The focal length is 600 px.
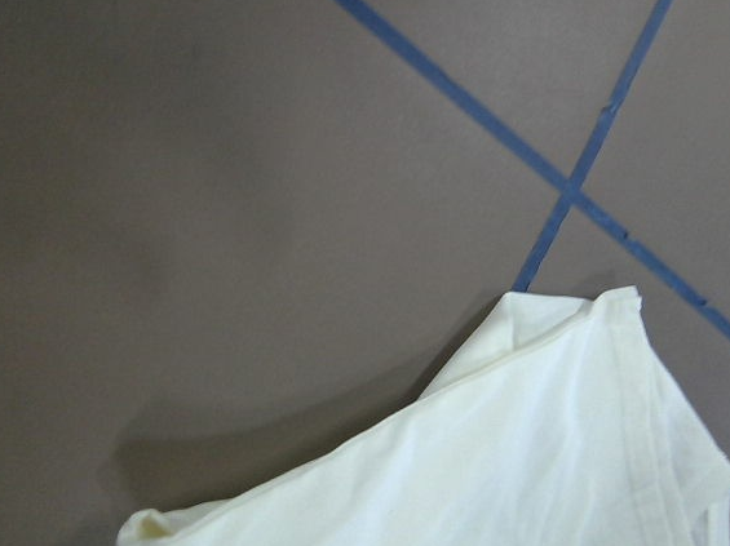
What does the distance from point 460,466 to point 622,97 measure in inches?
8.97

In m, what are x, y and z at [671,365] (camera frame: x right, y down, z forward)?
(0.188, 0.057, 0.366)

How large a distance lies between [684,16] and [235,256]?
12.30 inches

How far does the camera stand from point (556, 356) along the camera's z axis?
0.330 metres

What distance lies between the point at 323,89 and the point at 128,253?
11.2 centimetres

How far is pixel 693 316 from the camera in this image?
14.66 inches

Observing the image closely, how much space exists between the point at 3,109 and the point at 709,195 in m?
0.383

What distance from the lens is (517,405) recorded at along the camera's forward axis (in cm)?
32.0

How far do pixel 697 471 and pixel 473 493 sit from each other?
0.169 m

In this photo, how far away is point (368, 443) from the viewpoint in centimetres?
27.0

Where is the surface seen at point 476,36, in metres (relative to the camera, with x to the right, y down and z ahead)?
(0.057, -0.121, 0.305)

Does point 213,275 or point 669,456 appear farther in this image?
point 669,456

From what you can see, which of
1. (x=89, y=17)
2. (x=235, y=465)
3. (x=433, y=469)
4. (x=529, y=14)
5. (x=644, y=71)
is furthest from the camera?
(x=644, y=71)

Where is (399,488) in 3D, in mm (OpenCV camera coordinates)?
(16, 101, 282)

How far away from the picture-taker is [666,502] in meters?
0.369

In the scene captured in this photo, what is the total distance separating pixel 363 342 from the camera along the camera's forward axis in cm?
28.8

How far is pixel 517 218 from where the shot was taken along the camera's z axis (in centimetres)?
31.9

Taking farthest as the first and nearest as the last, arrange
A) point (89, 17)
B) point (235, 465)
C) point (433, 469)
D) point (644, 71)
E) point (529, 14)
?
point (644, 71)
point (529, 14)
point (433, 469)
point (235, 465)
point (89, 17)

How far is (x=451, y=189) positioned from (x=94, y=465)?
0.203 meters

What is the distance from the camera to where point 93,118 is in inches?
9.44

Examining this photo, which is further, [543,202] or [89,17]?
[543,202]

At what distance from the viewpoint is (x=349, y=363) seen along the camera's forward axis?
285mm

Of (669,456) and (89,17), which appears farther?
(669,456)
